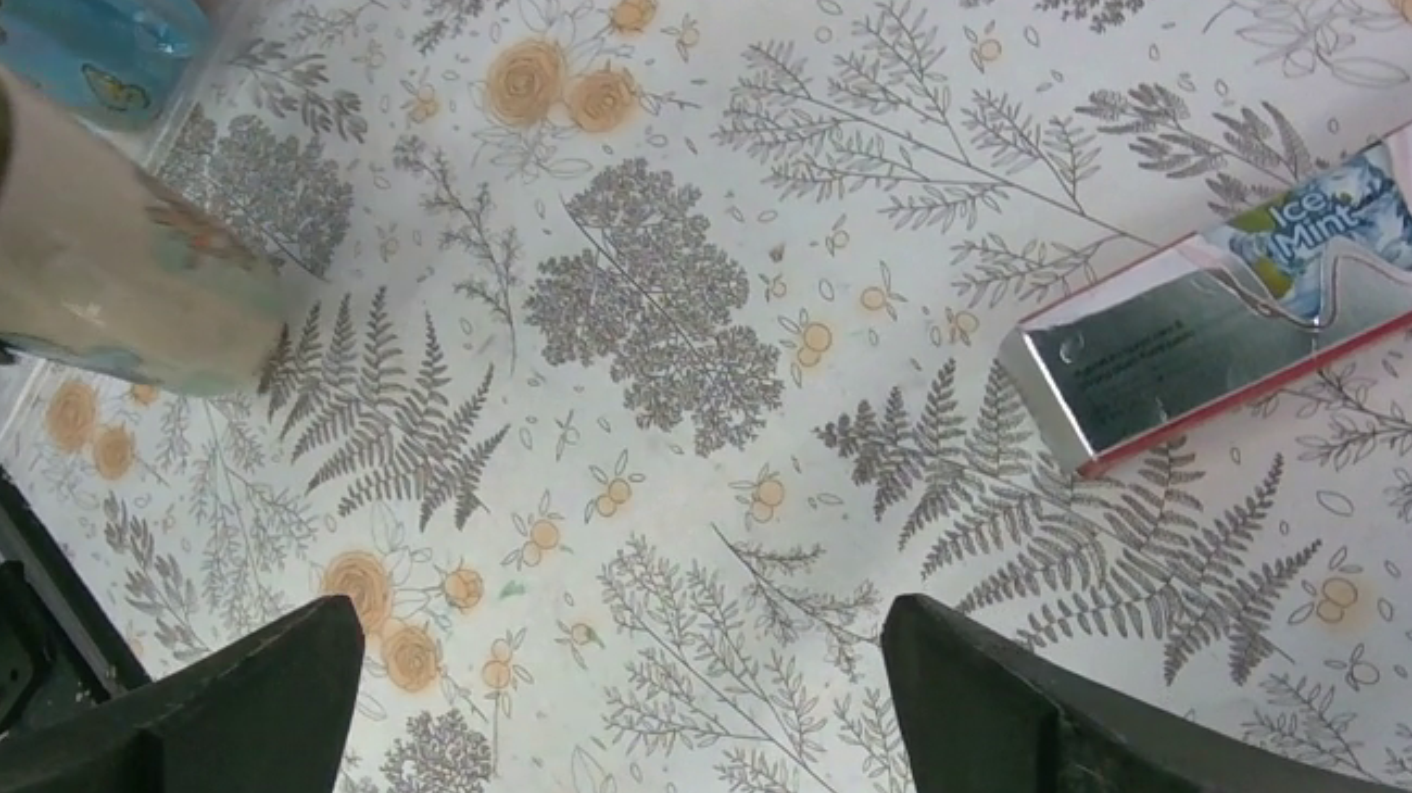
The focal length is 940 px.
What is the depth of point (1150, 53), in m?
0.313
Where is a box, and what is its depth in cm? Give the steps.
Pixel: (1400, 233)
Endpoints: (1264, 204), (1340, 353)
Span in the image = sqrt((1340 - 1264)^2 + (353 - 204)^2) = 167 px
Physical span: about 4.7 cm
Distance = focal length * physical span / span in the image = 940 * 4.7 / 167 = 26.5 cm
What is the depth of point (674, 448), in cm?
36.6
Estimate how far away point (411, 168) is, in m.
0.430
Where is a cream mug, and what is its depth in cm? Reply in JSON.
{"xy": [101, 277], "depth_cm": 33.0}
